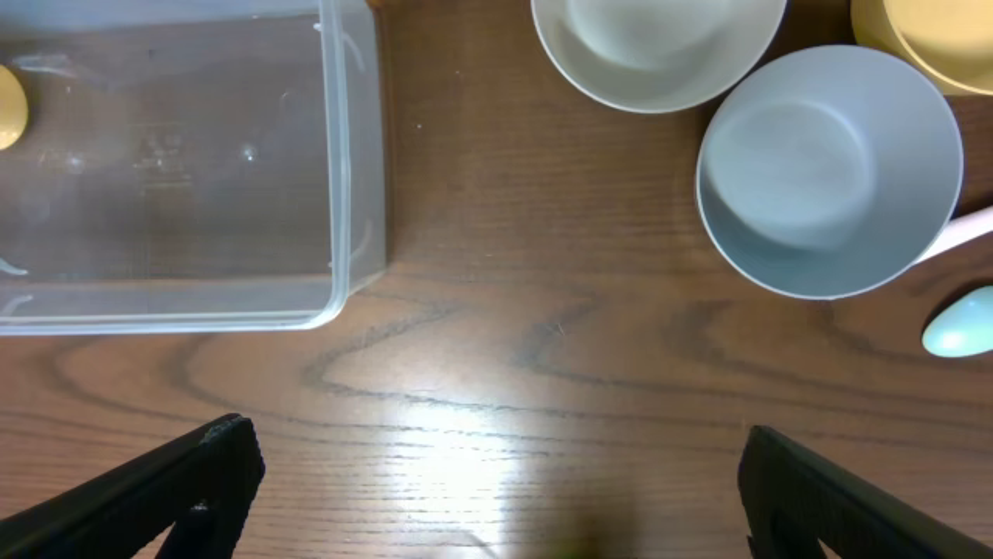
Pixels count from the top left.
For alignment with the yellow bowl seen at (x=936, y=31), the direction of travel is right.
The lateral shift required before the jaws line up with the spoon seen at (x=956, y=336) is 25.6 centimeters right.
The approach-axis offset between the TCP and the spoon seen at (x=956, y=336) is 16.7 centimeters.
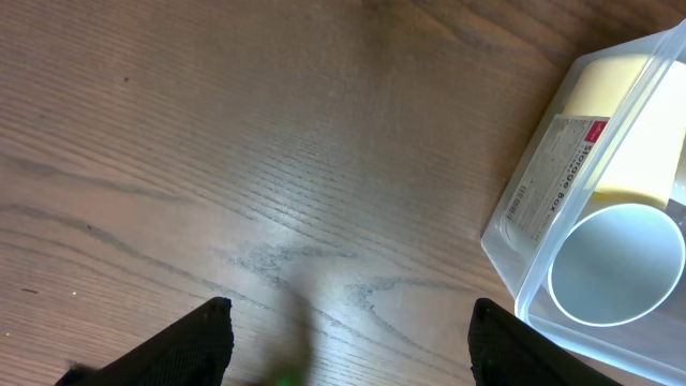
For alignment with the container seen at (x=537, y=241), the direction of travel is right.
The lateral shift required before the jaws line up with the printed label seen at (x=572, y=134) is 13.8 centimeters right.
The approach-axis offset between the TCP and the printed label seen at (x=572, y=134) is 13.3 centimeters.
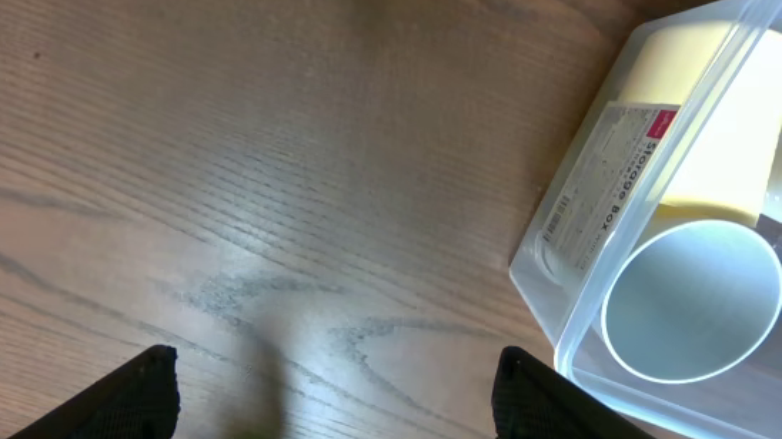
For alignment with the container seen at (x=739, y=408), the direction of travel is right.
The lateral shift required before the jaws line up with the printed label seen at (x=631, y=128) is 13.8 centimeters right.
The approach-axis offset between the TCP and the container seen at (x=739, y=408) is 15.1 centimeters.
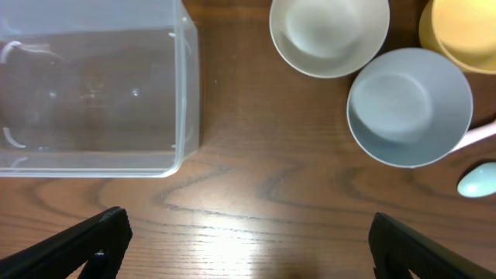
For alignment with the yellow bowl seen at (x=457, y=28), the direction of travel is right.
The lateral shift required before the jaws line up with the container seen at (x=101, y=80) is 19.3 centimeters left.
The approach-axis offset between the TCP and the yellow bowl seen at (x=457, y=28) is 23.9 centimeters.
